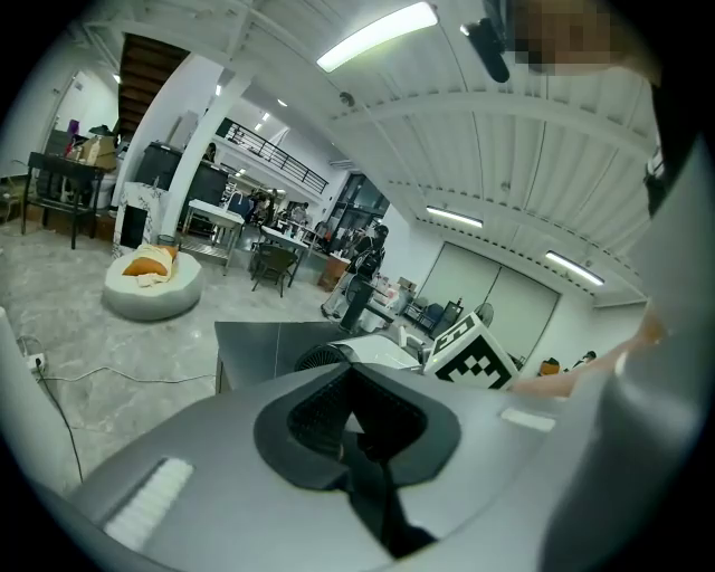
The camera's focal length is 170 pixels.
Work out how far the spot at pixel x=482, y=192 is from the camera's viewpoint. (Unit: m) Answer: The depth is 2.196 meters.
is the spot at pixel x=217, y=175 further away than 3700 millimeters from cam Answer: no
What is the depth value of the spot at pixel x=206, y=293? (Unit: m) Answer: It's roughly 1.443 meters from the lens.
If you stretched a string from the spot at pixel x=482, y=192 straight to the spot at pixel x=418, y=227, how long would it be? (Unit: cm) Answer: Somewhere around 244.1 centimeters.
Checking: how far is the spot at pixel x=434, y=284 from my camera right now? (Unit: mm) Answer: It's about 4349 millimeters away.
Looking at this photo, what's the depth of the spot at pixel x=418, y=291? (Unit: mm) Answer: I'd say 4466 millimeters.
